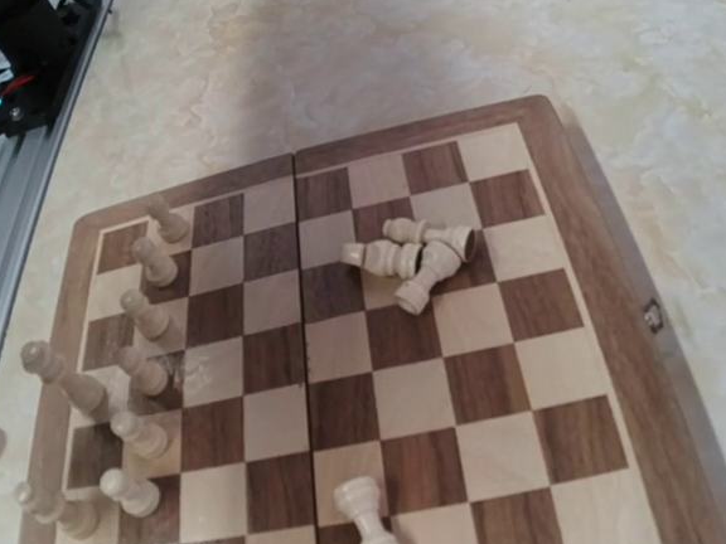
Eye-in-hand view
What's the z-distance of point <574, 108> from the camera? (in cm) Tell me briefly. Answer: Judging by eye, point <574, 108> is 36.1 cm from the camera.
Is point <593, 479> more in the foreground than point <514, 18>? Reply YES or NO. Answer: YES.
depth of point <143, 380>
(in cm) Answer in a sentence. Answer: Relative to the camera, point <143, 380> sits at a depth of 28.0 cm.
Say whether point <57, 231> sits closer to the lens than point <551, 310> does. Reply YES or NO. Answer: NO.
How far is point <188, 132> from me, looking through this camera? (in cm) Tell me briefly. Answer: From the lens, point <188, 132> is about 43.6 cm away.
